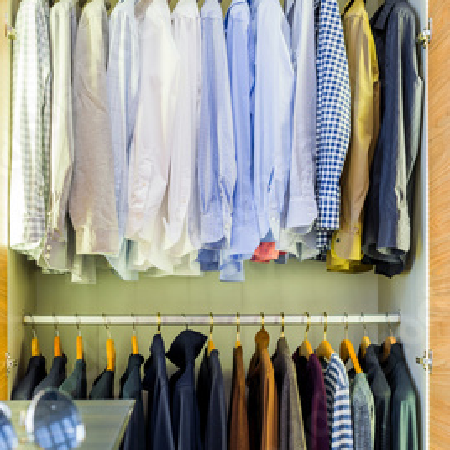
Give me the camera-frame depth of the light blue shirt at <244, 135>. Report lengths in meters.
2.70 metres.
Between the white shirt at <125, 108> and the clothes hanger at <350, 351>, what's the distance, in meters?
0.83 metres.
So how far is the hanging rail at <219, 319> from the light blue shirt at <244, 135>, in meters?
0.47 metres.
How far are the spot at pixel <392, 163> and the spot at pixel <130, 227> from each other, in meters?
0.66 metres.
